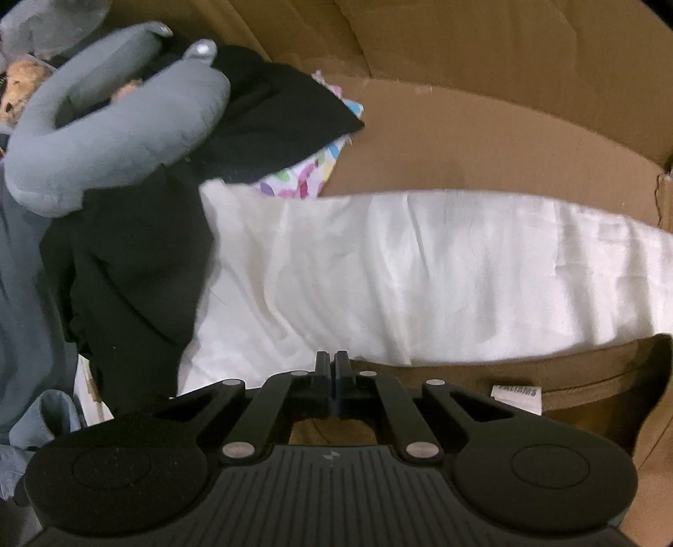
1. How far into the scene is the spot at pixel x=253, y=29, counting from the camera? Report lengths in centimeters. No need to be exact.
about 24 centimeters
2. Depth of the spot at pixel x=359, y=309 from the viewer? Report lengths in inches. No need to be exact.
about 8 inches
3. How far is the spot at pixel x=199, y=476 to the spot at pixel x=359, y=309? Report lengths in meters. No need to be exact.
about 0.16 meters
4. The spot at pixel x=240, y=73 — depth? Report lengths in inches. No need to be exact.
about 9 inches
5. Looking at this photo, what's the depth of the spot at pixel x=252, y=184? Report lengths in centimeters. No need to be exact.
about 22 centimeters
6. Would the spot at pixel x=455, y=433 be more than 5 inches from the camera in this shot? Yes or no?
no
